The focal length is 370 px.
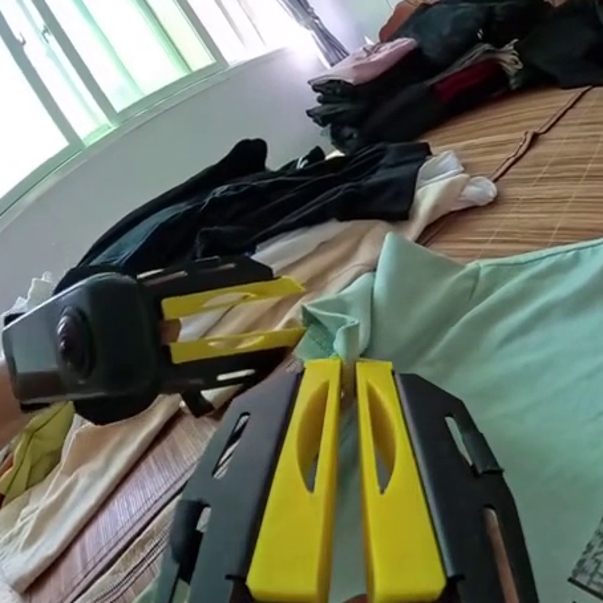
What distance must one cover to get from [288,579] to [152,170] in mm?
1815

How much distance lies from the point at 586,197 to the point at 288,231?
12.70 inches

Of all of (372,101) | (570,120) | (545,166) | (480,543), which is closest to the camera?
(480,543)

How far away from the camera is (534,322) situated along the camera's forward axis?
20.7 cm

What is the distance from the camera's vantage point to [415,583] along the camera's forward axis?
49 mm

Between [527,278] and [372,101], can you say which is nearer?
[527,278]

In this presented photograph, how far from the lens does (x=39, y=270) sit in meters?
1.37

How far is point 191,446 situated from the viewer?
1.009 feet

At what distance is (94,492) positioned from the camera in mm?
322

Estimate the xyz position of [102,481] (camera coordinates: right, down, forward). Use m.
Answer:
(-0.216, 0.176, 0.331)

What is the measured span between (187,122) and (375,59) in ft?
3.48

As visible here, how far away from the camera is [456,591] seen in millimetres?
46

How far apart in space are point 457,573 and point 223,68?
2235mm

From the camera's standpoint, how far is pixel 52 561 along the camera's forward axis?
269mm

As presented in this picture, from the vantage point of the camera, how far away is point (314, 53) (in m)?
1.98

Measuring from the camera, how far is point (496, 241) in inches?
12.47

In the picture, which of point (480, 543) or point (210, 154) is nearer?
point (480, 543)

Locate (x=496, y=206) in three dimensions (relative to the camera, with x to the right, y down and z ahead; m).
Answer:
(0.212, -0.114, 0.376)

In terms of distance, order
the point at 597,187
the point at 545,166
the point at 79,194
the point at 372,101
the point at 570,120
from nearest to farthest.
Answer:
the point at 597,187 → the point at 545,166 → the point at 570,120 → the point at 372,101 → the point at 79,194

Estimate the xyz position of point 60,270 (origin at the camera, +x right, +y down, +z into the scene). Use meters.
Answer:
(-1.016, -0.171, 1.416)

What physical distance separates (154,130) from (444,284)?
1757 mm

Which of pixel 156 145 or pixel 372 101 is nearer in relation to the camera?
pixel 372 101

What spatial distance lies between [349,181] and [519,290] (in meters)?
0.36
